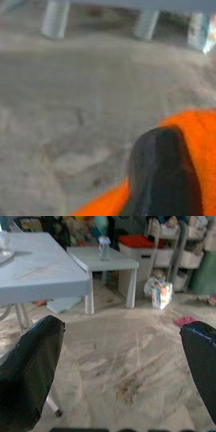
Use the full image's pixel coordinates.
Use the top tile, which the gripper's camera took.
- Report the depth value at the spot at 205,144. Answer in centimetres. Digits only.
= 7.3
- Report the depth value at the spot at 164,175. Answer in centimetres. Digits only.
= 6.7
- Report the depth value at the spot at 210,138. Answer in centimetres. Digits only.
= 7.4
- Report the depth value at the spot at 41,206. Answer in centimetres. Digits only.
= 104.6
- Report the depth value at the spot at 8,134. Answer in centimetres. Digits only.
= 120.5
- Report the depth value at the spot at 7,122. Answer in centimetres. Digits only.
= 124.1
